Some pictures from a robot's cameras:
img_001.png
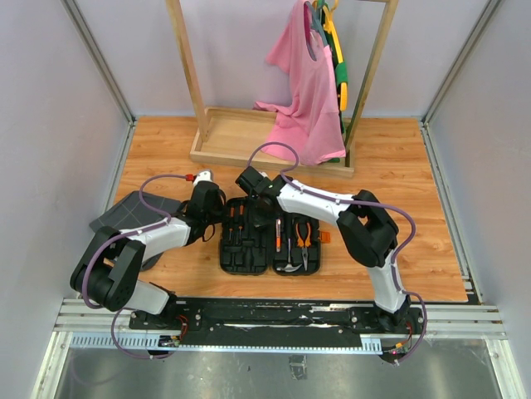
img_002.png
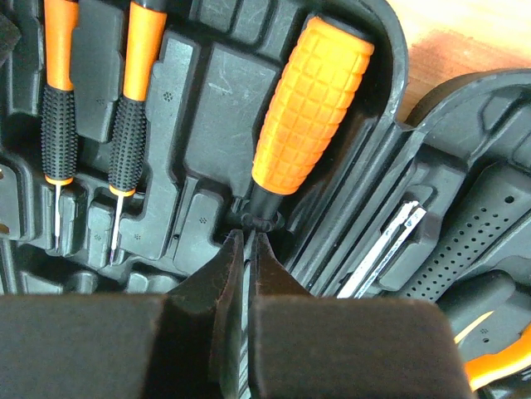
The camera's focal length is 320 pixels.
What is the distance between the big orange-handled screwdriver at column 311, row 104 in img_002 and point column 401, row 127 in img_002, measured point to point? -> About 32 millimeters
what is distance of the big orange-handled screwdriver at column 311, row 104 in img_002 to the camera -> About 101 millimeters
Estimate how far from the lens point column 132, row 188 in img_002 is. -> About 142 millimeters
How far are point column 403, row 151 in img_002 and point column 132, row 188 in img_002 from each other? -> About 111 millimeters
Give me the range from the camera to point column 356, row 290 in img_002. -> About 148 millimeters
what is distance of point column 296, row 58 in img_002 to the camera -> About 99 millimeters
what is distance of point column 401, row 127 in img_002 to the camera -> About 106 millimeters
